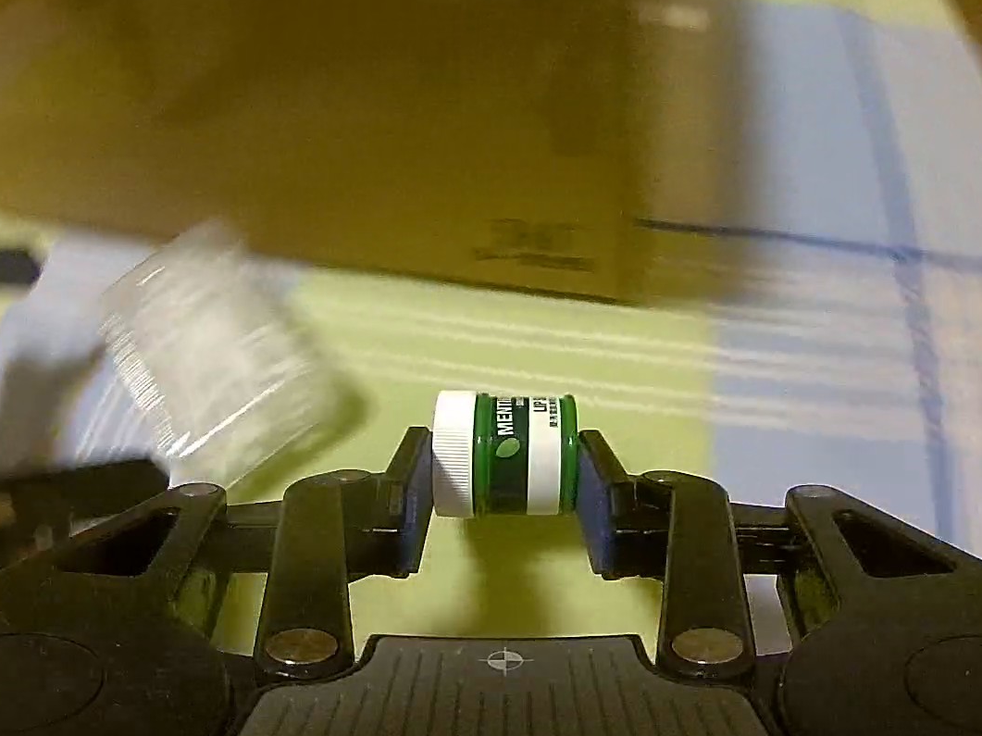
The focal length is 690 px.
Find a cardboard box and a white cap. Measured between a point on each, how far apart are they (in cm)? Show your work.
Cardboard box: pixel (338, 18), depth ≈ 15.3 cm
White cap: pixel (456, 406), depth ≈ 13.9 cm
Difference in the image plane ≈ 9.3 cm
Depth difference = 15.3 − 13.9 = 1.4 cm
Straight-line distance = √(difference in the image plane² + depth difference²) = √(9.3² + 1.4²) = 9.4 cm
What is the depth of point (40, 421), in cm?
21.4
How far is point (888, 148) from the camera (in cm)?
26.0
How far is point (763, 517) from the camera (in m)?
0.089
